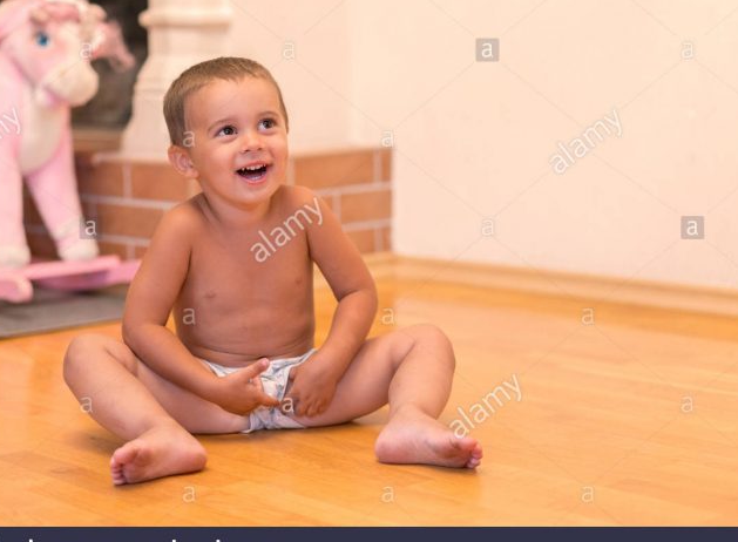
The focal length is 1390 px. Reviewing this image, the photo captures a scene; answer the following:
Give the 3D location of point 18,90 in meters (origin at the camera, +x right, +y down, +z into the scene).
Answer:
(-0.58, -0.30, 2.29)

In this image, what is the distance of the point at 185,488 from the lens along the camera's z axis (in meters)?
1.31

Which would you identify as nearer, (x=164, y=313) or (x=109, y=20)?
(x=164, y=313)

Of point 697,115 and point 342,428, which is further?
point 697,115

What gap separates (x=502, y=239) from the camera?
2.45 meters

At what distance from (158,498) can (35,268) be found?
1.07m

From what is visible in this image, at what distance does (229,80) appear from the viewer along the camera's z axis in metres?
1.47

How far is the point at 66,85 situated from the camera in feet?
7.36

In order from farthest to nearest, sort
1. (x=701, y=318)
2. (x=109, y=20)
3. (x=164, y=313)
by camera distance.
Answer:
(x=109, y=20) > (x=701, y=318) > (x=164, y=313)

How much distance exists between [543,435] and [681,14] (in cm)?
94

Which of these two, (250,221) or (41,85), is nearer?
(250,221)

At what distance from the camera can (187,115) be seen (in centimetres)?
149

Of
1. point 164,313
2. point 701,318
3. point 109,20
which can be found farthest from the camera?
point 109,20

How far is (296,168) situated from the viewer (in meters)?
2.45

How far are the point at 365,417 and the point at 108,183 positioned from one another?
42.3 inches

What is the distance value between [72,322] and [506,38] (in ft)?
2.89

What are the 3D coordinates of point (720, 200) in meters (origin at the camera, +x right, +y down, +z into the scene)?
(0.55, -0.11, 2.16)

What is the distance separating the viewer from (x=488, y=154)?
2.46m

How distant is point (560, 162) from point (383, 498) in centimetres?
120

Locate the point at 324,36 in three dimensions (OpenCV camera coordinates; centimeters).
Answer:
(-8, -44, 260)

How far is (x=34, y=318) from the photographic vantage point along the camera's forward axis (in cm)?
219

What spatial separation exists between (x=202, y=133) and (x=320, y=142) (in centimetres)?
115

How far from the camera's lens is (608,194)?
229cm
